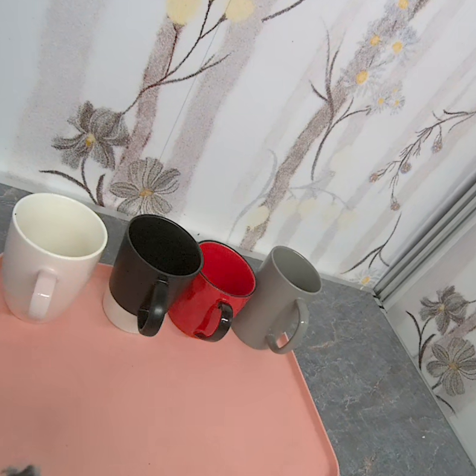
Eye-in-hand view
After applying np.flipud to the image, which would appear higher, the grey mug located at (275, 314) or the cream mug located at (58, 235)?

the grey mug

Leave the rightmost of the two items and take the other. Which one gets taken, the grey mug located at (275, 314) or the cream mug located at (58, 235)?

the cream mug

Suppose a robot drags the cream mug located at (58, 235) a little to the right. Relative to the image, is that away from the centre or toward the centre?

toward the centre

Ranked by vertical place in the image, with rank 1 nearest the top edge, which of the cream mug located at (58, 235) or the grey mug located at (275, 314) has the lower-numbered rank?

the cream mug

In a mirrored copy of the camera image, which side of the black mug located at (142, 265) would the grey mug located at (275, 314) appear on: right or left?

left

